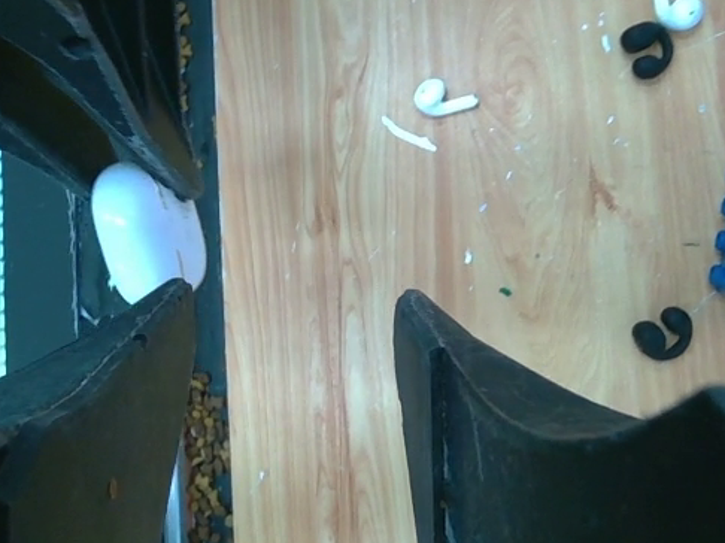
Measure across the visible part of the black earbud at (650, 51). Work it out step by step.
True span ~ 2.5 cm
Opposite edges: (638, 24), (660, 73)
Span in pixels = sqrt((660 - 638)**2 + (73 - 24)**2) = 54 px
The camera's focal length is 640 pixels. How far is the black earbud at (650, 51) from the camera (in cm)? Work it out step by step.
Depth = focal length * true span / span in pixels = 640 * 2.5 / 54 = 29.6 cm
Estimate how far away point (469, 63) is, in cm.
33.4
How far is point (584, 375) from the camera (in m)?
0.310
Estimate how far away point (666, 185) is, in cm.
30.4
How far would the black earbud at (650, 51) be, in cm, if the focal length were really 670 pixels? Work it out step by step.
Depth = focal length * true span / span in pixels = 670 * 2.5 / 54 = 31.0 cm
